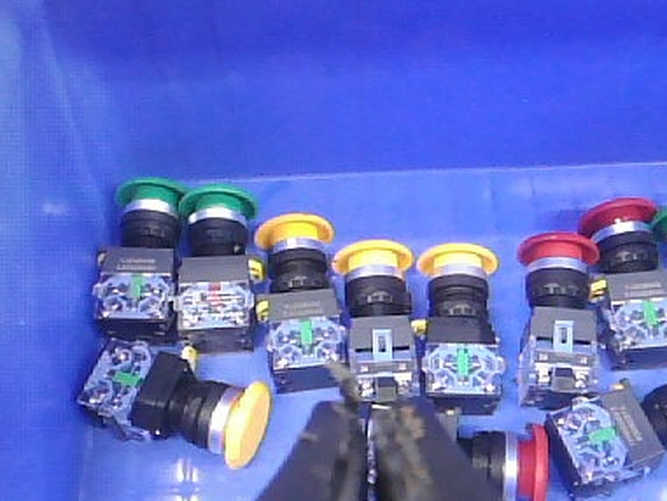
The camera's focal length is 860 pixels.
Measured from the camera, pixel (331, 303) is 38.9 centimetres away.
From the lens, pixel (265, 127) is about 42.6 centimetres away.
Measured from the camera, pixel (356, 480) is 10.0 centimetres away.
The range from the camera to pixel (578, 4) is 36.6 centimetres.
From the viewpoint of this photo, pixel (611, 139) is 44.2 centimetres away.
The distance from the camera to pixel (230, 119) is 42.1 centimetres.
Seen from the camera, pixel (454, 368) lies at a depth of 37.1 centimetres.
